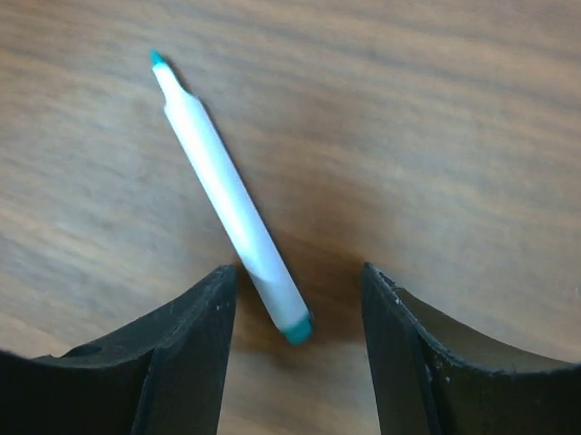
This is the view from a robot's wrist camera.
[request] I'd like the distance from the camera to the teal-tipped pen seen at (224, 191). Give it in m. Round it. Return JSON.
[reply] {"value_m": 0.14}
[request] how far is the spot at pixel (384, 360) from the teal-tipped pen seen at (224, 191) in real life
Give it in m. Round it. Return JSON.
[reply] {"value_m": 0.08}
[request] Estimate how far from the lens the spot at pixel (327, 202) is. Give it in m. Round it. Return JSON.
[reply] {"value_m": 0.15}
